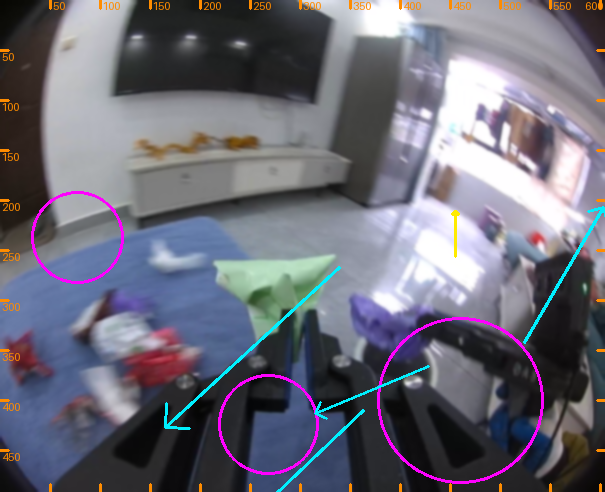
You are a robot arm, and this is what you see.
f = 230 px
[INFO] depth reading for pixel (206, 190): 131cm
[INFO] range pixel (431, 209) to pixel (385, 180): 129cm
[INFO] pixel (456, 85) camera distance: 231cm
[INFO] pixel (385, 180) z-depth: 206cm
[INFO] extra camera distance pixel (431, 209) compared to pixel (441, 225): 46cm
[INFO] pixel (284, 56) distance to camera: 124cm
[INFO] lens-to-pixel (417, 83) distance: 153cm
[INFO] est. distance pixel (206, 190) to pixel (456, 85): 399cm
